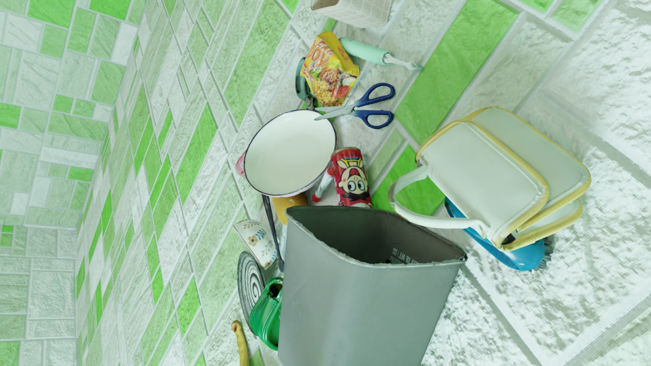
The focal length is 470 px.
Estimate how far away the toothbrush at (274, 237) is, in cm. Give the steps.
Edges: (264, 195), (282, 271)
Actual size across the view ~ 15.7 cm
Size in pixels = sqrt((282 - 264)**2 + (271 - 195)**2) = 78 px
Distance = focal length * actual size / size in pixels = 470 * 15.7 / 78 = 94.6 cm
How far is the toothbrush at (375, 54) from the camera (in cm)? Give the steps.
Edges: (341, 44), (422, 69)
Actual size across the view ~ 14.3 cm
Size in pixels = sqrt((422 - 341)**2 + (69 - 44)**2) = 85 px
Distance = focal length * actual size / size in pixels = 470 * 14.3 / 85 = 79.1 cm
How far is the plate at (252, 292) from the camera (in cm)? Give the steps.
Edges: (251, 254), (251, 331)
Actual size across the view ~ 16.1 cm
Size in pixels = 331 - 254 = 77 px
Distance = focal length * actual size / size in pixels = 470 * 16.1 / 77 = 98.3 cm
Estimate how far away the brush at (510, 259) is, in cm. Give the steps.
Edges: (444, 205), (552, 249)
Actual size across the view ~ 13.4 cm
Size in pixels = sqrt((552 - 444)**2 + (249 - 205)**2) = 117 px
Distance = focal length * actual size / size in pixels = 470 * 13.4 / 117 = 53.8 cm
